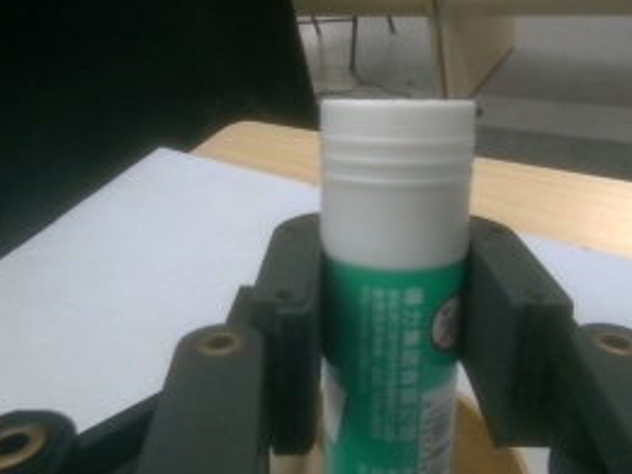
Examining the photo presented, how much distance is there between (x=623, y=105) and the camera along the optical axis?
5.201ft

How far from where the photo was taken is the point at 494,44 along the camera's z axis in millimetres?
1835

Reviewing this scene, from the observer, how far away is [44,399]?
30.7cm

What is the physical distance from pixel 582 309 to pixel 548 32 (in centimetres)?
219.3

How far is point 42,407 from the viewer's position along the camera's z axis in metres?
0.303

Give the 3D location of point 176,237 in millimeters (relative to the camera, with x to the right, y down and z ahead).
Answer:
(-103, 0, 400)

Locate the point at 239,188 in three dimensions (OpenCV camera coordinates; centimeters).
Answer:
(-6.1, -4.0, 43.1)

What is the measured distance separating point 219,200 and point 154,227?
0.178ft

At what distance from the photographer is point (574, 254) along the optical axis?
0.291m

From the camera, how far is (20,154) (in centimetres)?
102.7

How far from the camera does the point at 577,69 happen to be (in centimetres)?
181.9

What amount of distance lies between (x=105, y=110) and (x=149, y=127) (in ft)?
0.340

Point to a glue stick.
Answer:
(392,295)

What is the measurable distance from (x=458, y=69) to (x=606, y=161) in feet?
1.758

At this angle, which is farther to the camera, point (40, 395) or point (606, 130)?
point (606, 130)

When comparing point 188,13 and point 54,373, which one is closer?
point 54,373

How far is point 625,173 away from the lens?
1.348 metres

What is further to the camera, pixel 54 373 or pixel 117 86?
pixel 117 86
